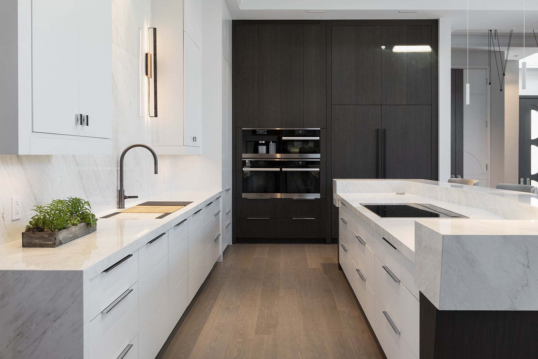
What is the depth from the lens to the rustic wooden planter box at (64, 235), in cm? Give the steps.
Edge pixels: (22, 241), (96, 229)
True size across the view ≈ 30.5 cm
Size in pixels = sqrt((96 - 22)^2 + (241 - 229)^2) = 75 px
Focal length ≈ 390 px
Depth = focal length * true size / size in pixels = 390 * 30.5 / 75 = 158.6 cm
